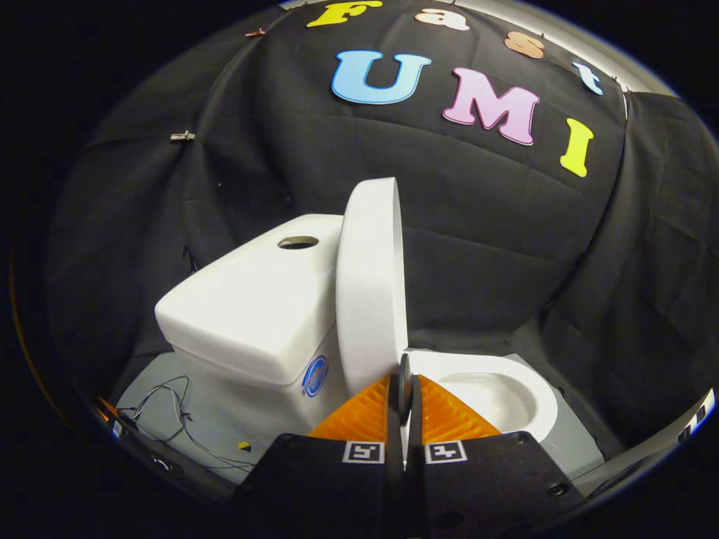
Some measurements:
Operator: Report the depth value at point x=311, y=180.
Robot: 75.2 cm
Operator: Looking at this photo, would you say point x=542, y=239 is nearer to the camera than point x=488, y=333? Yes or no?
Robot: Yes
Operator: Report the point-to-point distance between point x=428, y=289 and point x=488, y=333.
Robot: 47.0 cm
